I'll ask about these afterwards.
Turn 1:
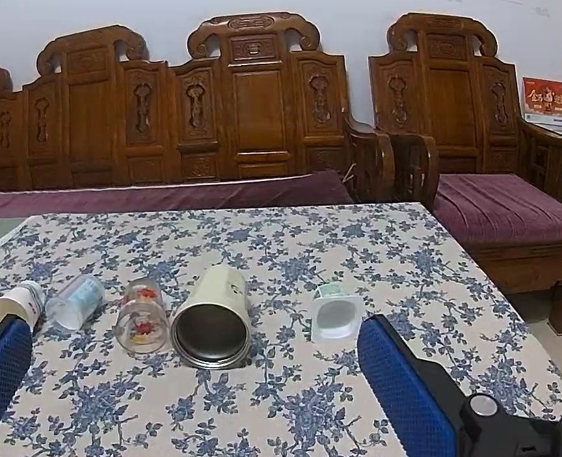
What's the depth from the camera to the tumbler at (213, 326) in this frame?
Approx. 18.6 inches

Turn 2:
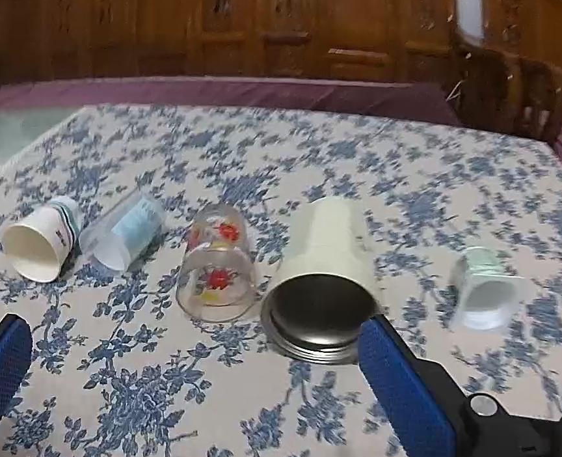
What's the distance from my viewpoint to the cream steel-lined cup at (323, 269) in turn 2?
Approx. 10.5 inches

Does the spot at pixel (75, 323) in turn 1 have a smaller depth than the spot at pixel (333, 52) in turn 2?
Yep

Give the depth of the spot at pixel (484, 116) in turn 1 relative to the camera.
Approx. 59.5 inches

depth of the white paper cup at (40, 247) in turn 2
Approx. 13.6 inches

